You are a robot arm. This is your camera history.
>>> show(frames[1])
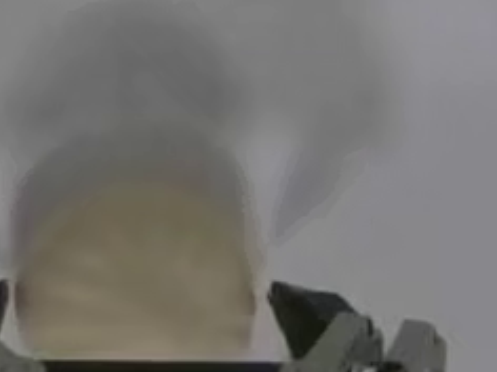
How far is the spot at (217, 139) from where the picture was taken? Approximately 9.9 inches.
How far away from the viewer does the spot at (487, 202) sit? Approximately 11.0 inches.
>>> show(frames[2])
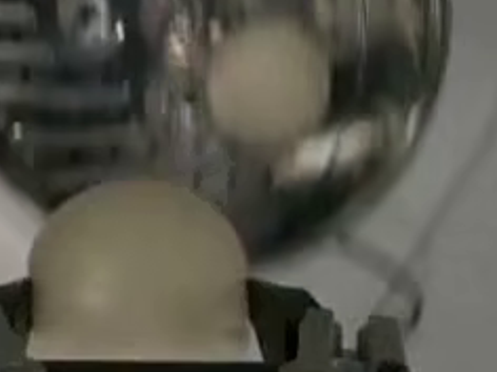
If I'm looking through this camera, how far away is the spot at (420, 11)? Approximately 16.3 inches.
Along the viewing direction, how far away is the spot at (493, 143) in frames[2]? Approximately 28.0 inches.
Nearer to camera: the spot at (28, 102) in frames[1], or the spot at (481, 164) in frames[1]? The spot at (28, 102) in frames[1].
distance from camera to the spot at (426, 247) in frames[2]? Approximately 26.9 inches.
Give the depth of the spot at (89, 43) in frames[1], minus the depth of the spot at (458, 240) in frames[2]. -17.9 inches.
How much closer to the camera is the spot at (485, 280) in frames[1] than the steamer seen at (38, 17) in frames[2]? 3.8 inches.
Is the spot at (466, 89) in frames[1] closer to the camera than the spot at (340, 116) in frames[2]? Yes.
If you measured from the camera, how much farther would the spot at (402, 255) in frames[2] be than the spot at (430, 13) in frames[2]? Approximately 10.3 inches.
